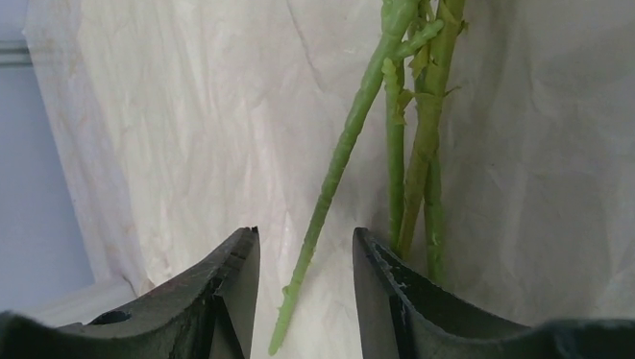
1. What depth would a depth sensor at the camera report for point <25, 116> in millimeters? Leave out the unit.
619
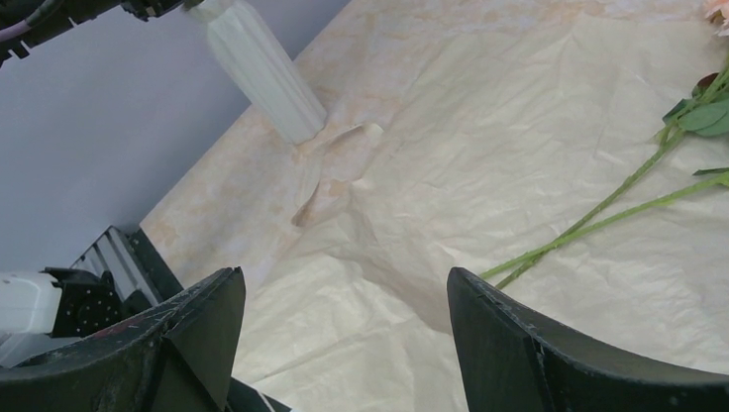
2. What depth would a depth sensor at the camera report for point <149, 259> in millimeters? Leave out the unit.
674
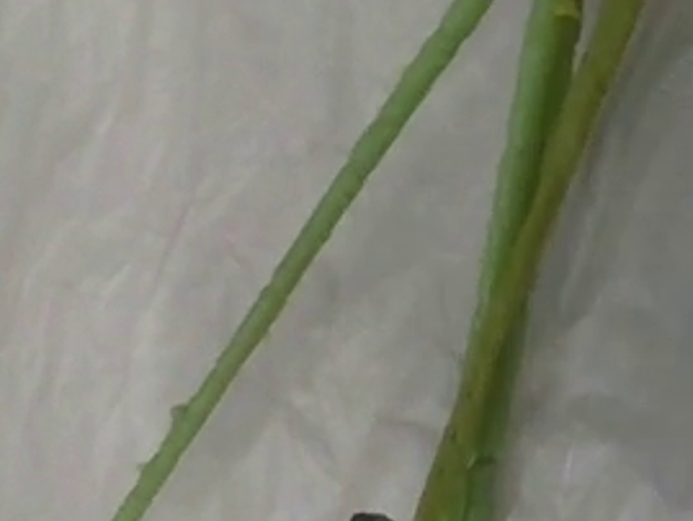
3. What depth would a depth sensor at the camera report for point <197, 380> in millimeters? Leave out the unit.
236
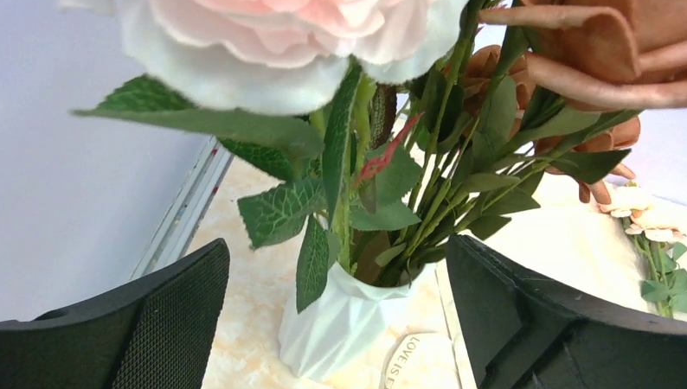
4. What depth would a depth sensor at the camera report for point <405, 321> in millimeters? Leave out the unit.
440
